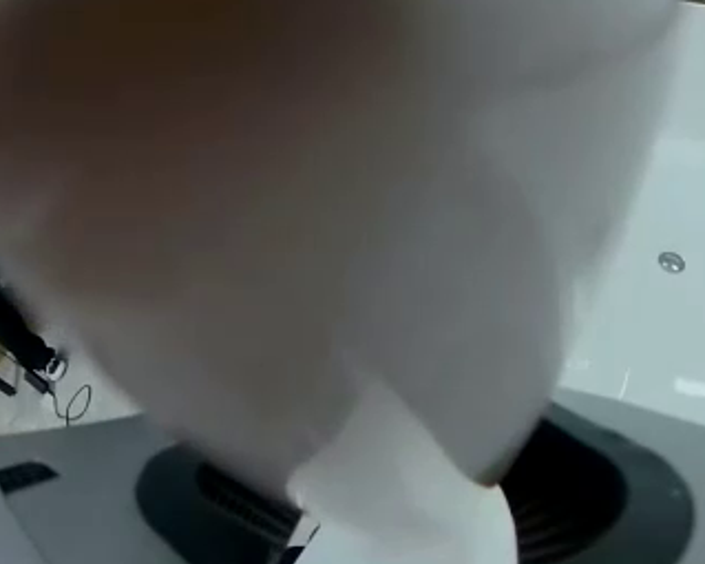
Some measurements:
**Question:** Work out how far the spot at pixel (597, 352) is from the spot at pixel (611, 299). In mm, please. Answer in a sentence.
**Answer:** distance from the spot at pixel (597, 352) to the spot at pixel (611, 299) is roughly 134 millimeters

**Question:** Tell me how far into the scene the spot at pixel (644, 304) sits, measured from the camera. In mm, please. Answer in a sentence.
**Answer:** The spot at pixel (644, 304) has a depth from the camera of 551 millimeters.

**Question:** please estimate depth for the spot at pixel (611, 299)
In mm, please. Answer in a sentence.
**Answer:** From the viewpoint of this photo, the spot at pixel (611, 299) is 591 millimeters away.

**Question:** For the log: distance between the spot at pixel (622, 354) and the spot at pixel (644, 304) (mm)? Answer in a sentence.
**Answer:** The real-world distance between the spot at pixel (622, 354) and the spot at pixel (644, 304) is approximately 138 millimeters.

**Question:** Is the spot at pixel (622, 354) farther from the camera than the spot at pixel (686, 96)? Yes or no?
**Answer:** No.

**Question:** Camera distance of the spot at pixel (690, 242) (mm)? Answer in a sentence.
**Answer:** Relative to the camera, the spot at pixel (690, 242) sits at a depth of 555 millimeters.

